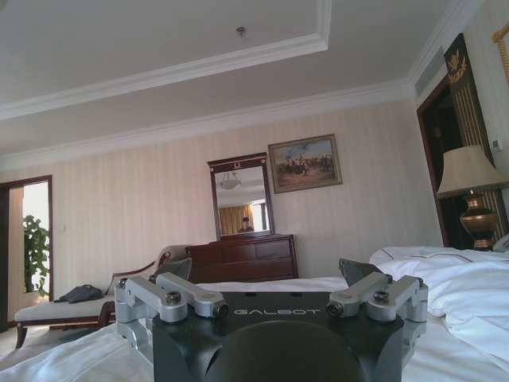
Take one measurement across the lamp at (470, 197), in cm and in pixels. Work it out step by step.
Real span ≈ 57.7 cm
Edges: (465, 229), (480, 146)
Span in pixels = √((480 - 465)² + (229 - 146)²) = 84 px
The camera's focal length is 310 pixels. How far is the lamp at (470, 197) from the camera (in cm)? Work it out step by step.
Depth = focal length · real span / span in pixels = 310 · 57.7 / 84 = 212.9 cm
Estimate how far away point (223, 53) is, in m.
2.882
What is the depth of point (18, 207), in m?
4.548
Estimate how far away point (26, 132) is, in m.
3.740
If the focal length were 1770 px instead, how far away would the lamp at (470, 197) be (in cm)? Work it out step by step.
Depth = focal length · real span / span in pixels = 1770 · 57.7 / 84 = 1215.8 cm
